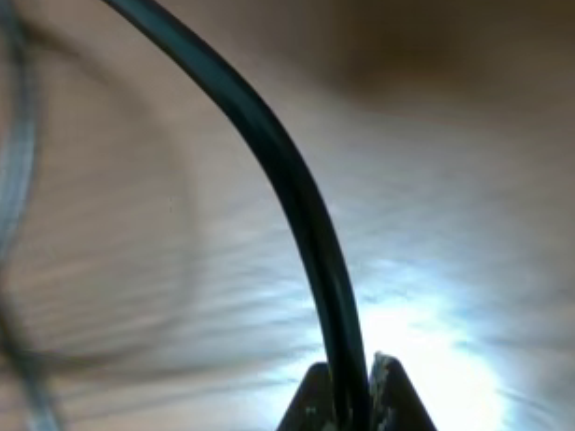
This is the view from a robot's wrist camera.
greater camera distance (the point at (129,303), the point at (495,176)) ... the point at (129,303)
the point at (215,265) depth estimate ... 177 millimeters
sensor-to-point at (385,142) distance ... 158 millimeters
